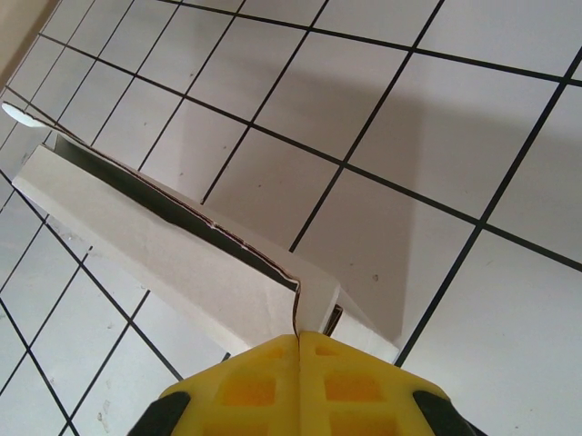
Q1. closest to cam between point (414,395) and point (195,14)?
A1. point (414,395)

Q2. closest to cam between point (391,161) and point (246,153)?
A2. point (391,161)

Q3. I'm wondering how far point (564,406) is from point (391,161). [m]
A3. 0.163 m

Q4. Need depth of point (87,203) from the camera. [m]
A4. 0.159 m

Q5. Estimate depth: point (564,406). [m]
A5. 0.171 m

